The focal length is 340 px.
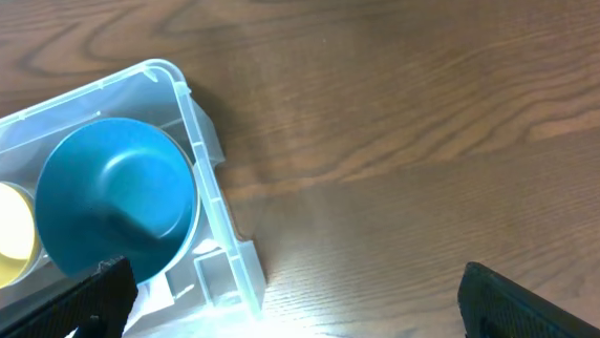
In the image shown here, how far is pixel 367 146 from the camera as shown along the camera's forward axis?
16.21 inches

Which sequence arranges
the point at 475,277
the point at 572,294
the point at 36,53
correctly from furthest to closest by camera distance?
the point at 36,53, the point at 572,294, the point at 475,277

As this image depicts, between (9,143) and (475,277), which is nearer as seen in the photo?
(475,277)

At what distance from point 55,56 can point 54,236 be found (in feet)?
0.868

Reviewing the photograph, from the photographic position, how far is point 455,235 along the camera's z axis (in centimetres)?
39.8

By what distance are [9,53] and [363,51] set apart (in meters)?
0.481

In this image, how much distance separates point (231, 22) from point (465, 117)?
0.313 m

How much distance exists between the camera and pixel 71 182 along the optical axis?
0.360 metres

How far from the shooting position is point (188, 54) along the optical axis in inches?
17.14

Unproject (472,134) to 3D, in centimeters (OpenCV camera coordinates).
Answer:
(20.3, -4.0, 40.3)

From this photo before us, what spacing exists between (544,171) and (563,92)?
0.095 m

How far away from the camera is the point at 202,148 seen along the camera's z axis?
0.960ft

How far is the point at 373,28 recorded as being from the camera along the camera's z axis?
42.0 centimetres

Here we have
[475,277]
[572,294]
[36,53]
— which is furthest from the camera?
[36,53]

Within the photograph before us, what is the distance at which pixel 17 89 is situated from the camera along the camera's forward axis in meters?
0.449

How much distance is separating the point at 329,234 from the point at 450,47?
10.57 inches

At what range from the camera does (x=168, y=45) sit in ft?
1.436

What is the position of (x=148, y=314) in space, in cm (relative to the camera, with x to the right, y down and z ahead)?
(-18.8, 18.0, 41.8)

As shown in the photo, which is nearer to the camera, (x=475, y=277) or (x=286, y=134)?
(x=475, y=277)

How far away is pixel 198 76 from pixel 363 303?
1.133 ft

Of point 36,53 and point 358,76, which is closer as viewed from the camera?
point 358,76

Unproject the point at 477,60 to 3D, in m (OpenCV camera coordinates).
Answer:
(0.213, -0.130, 0.408)

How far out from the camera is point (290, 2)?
430mm
